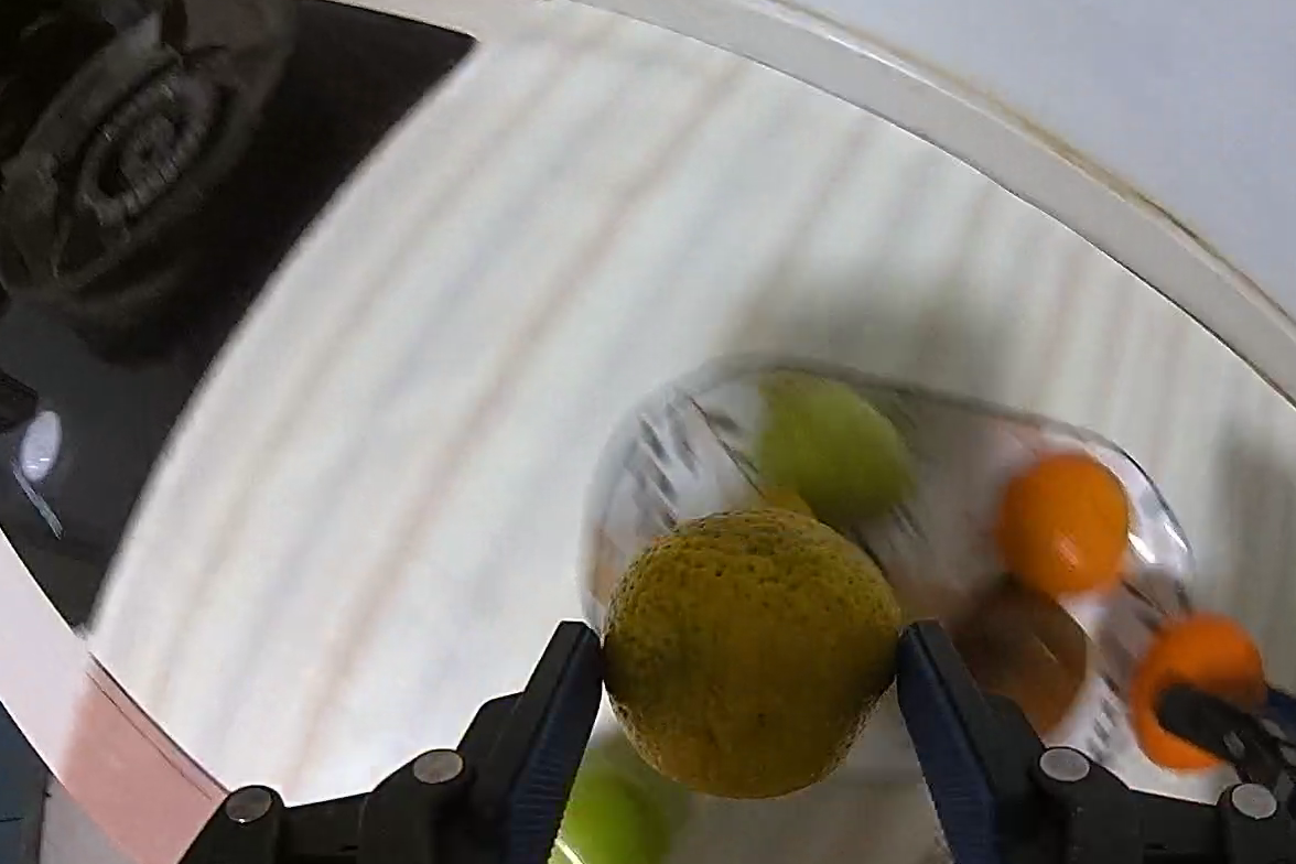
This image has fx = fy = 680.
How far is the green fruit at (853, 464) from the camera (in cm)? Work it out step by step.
Actual size ≈ 5.9 cm
Edge pixels: (767, 410), (904, 497)
Size in pixels = √((904 − 767)² + (497 − 410)²) = 162 px
Depth = focal length × actual size ÷ size in pixels = 680 × 5.9 ÷ 162 = 24.8 cm
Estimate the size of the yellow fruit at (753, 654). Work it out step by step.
Actual size ≈ 4.8 cm
Edge pixels: (624, 576), (863, 722)
Size in pixels = √((863 − 624)² + (722 − 576)²) = 280 px
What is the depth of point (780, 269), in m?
0.31
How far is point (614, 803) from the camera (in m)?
0.20
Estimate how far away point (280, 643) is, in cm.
23.1
